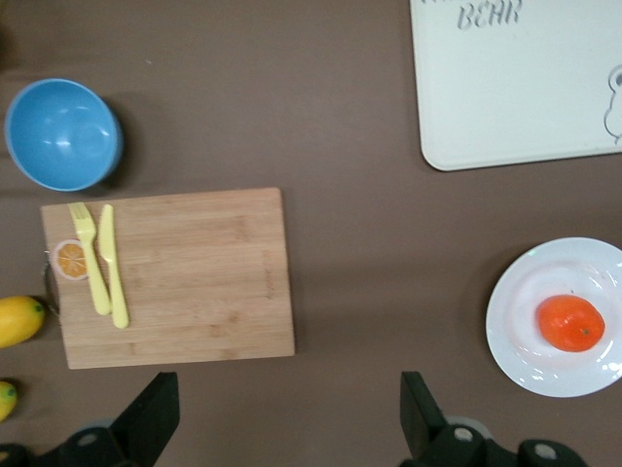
[request] camera to the spot at (353,85) distance pls
In inches, please.
[reply] ~19.6 inches
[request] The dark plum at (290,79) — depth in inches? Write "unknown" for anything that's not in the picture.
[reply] unknown
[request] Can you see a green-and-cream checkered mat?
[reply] no
[request] Tell me the distance from the viewpoint to the orange at (571,323). In inches, please. Write "unknown" for anything that's not in the picture.
[reply] ~18.8 inches
